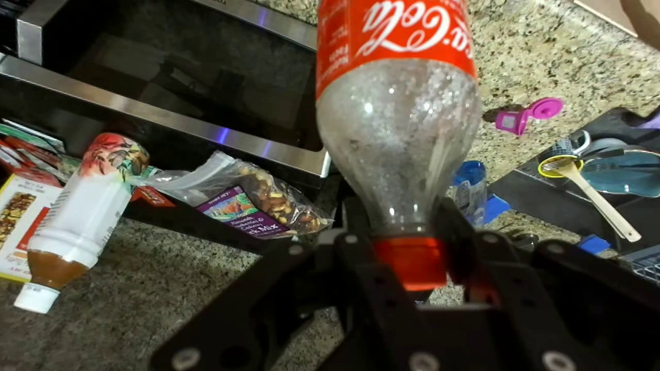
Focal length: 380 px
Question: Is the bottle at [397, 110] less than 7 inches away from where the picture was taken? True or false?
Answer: True

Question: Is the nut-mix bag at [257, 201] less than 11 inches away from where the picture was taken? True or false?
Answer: False

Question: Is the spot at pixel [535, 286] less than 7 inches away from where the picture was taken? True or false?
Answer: True

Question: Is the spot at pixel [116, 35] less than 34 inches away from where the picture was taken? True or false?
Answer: True

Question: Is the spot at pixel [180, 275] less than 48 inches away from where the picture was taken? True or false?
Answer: True

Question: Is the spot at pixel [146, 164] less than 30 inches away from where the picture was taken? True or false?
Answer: True

